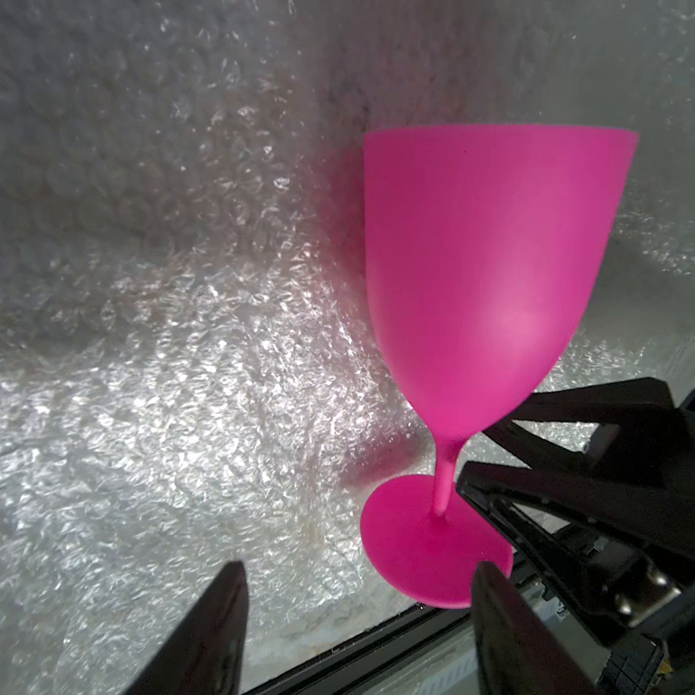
The z-distance from the camera to the bubble wrap located at <108, 403> is 13.3 centimetres.
The off-center distance of the bubble wrap located at <108, 403> from the gripper centerline is 8.5 centimetres left.
The gripper-frame vertical offset from the gripper line to the bubble wrap located at <108, 403> comes out to 1.3 centimetres up.
